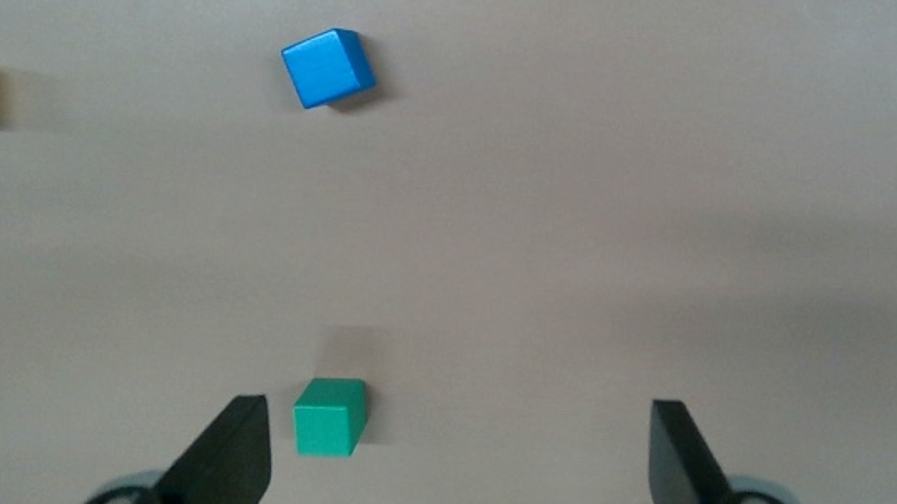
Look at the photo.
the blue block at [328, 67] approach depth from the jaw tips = 14.0 inches
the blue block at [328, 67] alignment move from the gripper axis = left 5.0 inches, up 4.2 inches
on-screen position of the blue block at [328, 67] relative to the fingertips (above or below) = above
